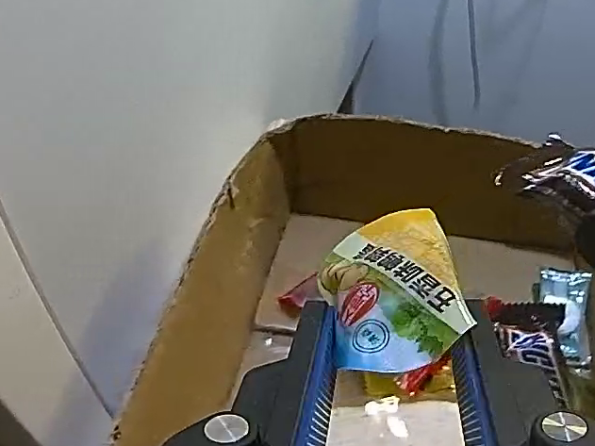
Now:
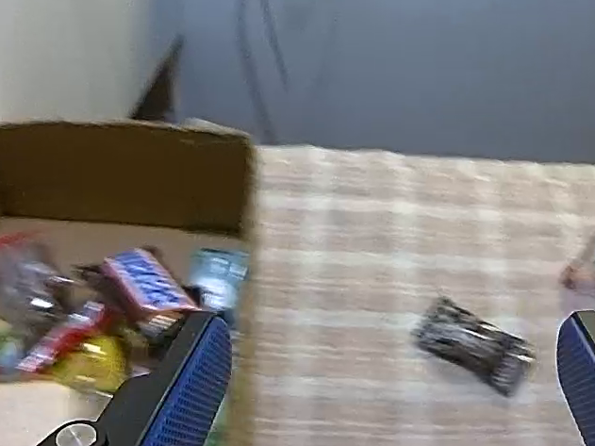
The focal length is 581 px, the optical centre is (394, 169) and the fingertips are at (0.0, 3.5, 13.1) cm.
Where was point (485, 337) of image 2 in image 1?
out of view
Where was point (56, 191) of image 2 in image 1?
[347, 190]
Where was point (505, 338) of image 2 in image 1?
out of view
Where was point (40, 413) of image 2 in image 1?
[433, 433]
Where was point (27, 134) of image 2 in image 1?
[337, 127]
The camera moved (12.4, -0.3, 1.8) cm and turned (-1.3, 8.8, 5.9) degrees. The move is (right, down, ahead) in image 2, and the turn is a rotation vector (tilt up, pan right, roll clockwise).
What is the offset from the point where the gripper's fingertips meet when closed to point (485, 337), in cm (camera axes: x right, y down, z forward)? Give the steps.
Match in image 1: out of view, so can't triangulate
Depth by eye ~ 25.6 cm
Right of the camera ~ 4.2 cm
Down from the camera ~ 7.7 cm
From the fingertips = (right, down, depth) - fingertips = (4.2, 7.7, 25.6) - (0.0, 3.5, 13.1) = (4.2, 4.2, 12.5) cm
Would the fingertips close on that exact spot? no
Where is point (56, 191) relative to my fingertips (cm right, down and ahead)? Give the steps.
Match in image 1: (347, 190)
Lens distortion: too large to triangulate
Depth by eye ~ 27.4 cm
Right of the camera ~ -18.2 cm
Down from the camera ~ 1.2 cm
From the fingertips = (right, down, depth) - fingertips = (-18.2, 1.2, 27.4) - (0.0, 3.5, 13.1) = (-18.2, -2.3, 14.3) cm
Would the fingertips close on that exact spot? no
